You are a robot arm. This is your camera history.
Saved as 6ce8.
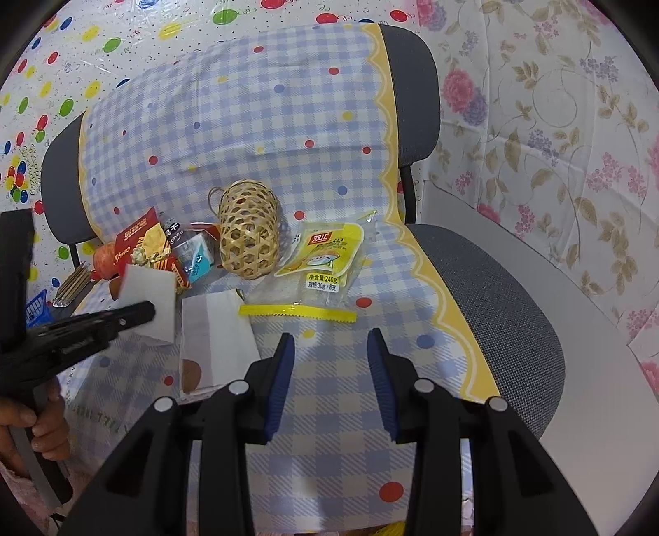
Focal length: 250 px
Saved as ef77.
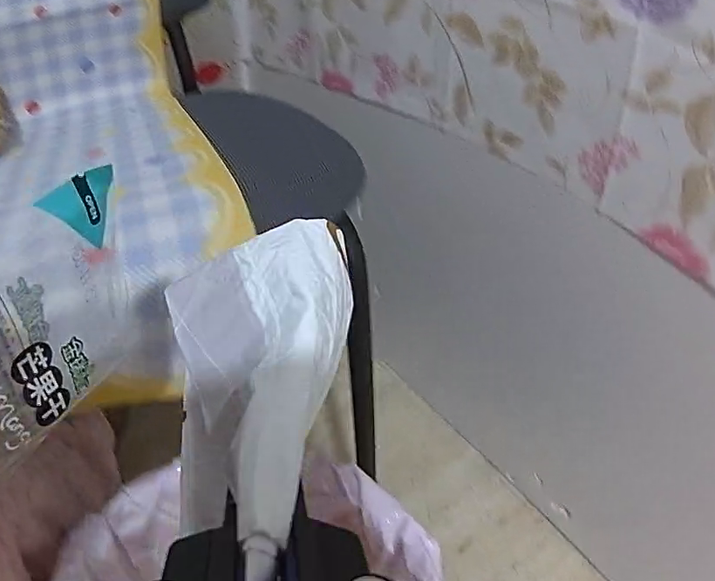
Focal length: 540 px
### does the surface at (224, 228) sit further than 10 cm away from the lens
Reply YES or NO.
YES.

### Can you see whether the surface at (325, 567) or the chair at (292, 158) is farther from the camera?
chair at (292, 158)

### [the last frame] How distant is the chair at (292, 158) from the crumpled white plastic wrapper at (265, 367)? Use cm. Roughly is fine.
26

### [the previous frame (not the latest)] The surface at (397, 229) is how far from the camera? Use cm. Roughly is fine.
35

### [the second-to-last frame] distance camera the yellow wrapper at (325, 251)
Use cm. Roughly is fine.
26

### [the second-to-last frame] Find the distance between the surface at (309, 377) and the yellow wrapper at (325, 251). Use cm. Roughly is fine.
13

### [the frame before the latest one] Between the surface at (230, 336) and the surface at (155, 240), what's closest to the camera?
surface at (230, 336)

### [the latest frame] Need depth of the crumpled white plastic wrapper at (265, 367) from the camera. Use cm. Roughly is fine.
12

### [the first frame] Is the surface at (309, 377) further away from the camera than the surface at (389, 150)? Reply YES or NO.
NO.

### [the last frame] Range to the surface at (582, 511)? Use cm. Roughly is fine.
60

